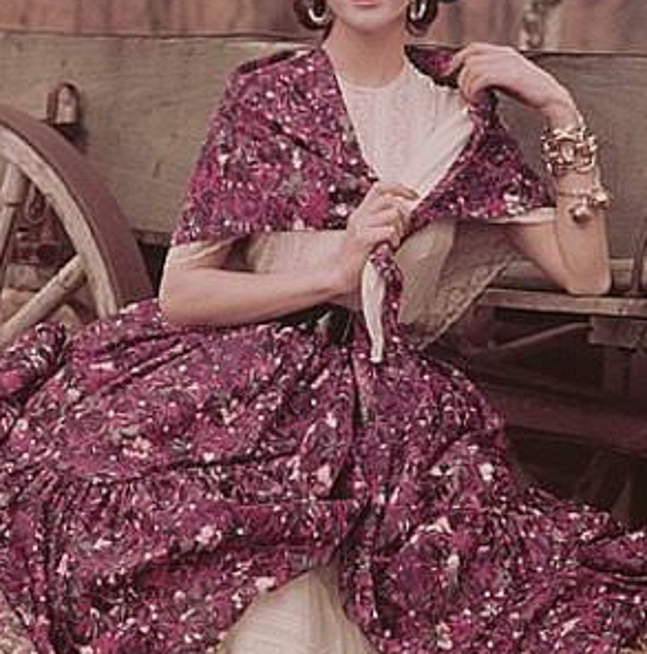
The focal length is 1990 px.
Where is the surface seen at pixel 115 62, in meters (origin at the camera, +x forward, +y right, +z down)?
(4.33, -0.45, -0.57)

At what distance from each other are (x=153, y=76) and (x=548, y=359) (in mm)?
1114

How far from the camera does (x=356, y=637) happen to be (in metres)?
3.13

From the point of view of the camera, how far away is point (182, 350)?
3.43 meters

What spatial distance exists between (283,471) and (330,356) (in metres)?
0.26

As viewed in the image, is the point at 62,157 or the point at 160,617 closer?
the point at 160,617

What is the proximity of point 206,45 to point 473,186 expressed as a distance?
96 cm

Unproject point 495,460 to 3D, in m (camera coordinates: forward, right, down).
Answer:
(3.32, 0.29, 0.22)

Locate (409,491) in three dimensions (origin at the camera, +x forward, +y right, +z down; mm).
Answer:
(3149, 136, 260)

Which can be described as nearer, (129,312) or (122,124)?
(129,312)

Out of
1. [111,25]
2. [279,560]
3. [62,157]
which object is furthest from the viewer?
[111,25]

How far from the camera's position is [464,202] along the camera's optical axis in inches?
133

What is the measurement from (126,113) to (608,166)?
1234 millimetres

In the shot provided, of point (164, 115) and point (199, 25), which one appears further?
point (199, 25)

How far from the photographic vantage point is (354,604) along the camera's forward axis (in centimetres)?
308

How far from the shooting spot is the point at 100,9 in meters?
19.8

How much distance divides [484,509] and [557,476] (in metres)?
1.27

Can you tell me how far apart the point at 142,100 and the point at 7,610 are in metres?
1.44

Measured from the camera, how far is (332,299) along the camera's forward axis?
3334 millimetres

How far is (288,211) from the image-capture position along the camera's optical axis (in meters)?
3.34

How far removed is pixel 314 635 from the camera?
309cm

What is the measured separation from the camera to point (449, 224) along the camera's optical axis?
342cm

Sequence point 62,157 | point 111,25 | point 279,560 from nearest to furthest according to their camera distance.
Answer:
point 279,560, point 62,157, point 111,25
